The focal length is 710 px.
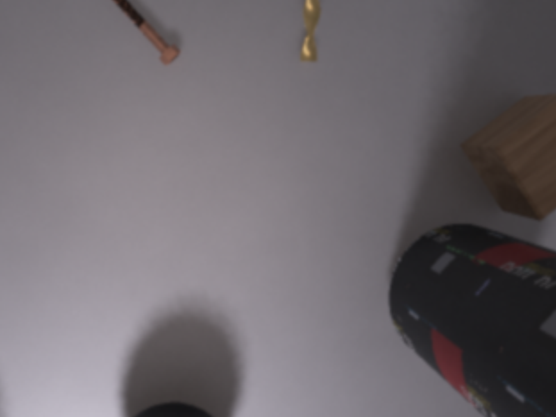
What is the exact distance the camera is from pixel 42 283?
0.803 feet

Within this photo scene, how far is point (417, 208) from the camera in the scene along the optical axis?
0.262m

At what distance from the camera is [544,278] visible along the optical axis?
0.180 m

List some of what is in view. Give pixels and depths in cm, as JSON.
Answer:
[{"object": "bolt", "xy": [143, 25], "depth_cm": 23.5}, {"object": "cube", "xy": [537, 154], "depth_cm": 23.4}]

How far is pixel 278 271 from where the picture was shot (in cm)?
25.7

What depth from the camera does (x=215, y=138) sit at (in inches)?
9.76
